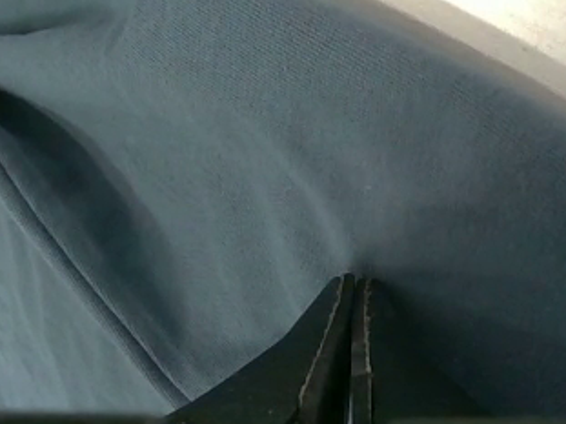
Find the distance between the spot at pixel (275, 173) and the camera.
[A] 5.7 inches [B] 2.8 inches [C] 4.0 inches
[A]
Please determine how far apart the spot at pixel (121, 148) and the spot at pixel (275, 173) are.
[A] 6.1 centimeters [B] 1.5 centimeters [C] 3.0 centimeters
[A]
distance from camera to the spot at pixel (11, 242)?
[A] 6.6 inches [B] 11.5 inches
[B]
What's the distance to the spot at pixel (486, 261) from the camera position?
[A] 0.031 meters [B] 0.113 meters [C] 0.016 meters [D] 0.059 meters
[B]
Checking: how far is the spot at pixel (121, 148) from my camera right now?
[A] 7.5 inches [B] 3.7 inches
[A]
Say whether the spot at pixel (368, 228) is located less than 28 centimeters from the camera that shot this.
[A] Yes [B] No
[A]
